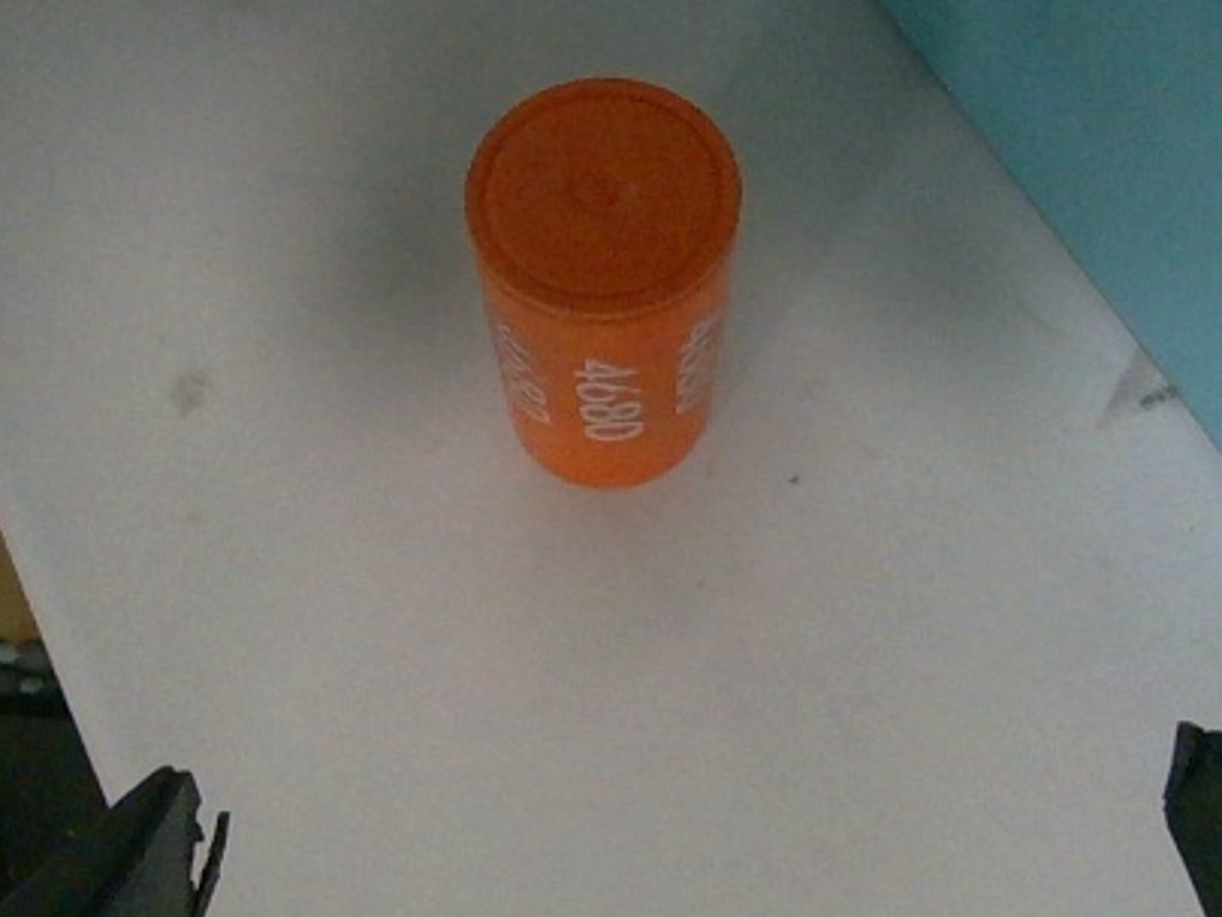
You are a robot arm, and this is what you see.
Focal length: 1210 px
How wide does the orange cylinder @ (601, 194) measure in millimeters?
around 41 mm

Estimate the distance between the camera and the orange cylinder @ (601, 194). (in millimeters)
around 194 mm

